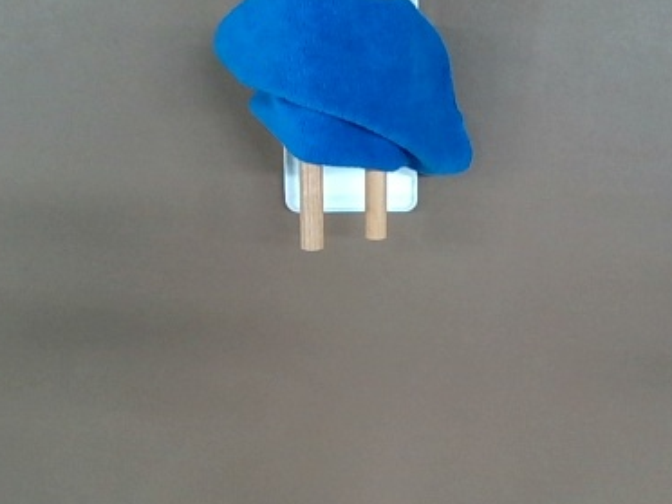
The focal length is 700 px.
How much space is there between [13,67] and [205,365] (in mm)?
279

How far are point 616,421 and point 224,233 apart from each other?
0.375m

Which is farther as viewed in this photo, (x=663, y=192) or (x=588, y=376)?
(x=588, y=376)

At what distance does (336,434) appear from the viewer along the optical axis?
61.4 centimetres

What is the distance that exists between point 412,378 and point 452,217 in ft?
0.471

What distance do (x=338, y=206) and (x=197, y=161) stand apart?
0.119 m

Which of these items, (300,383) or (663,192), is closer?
(663,192)

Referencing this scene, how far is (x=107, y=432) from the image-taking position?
0.625 metres

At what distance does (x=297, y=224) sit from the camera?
0.573m

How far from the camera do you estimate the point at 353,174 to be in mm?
524

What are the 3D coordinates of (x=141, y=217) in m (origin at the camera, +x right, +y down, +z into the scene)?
(-0.156, -0.028, 0.579)

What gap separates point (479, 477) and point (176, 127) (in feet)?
1.303

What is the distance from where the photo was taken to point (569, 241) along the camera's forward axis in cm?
56.3

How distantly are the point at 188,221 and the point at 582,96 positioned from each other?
0.329 m

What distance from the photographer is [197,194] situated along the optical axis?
1.877ft

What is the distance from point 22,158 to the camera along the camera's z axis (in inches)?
22.57

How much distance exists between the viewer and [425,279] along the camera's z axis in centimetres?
57.7

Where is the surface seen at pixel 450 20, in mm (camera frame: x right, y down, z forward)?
(88, -176, 530)

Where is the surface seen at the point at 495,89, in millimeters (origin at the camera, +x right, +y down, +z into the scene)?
(125, -126, 539)

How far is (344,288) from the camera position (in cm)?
58.3

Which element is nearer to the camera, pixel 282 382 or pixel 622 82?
pixel 622 82
